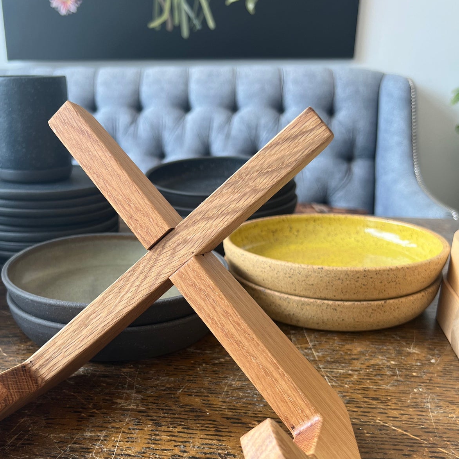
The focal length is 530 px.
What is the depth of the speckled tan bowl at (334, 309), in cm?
58.3
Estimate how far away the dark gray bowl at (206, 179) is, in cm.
93.2
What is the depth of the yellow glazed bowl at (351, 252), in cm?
67.6
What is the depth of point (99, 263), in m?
0.62
